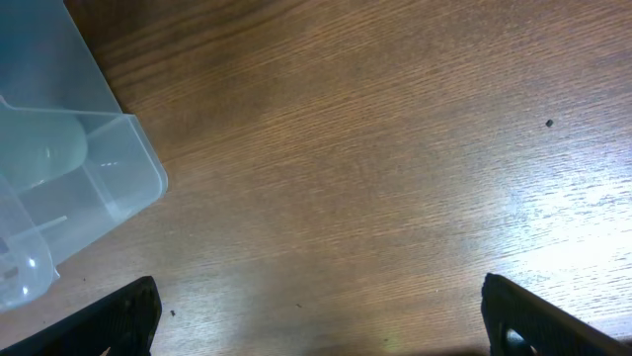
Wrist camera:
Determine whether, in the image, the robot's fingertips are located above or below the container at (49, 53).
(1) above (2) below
(2) below
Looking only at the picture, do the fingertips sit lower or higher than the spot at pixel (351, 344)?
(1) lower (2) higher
(2) higher
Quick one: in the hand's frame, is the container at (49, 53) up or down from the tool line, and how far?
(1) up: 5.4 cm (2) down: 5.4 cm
(1) up: 5.4 cm
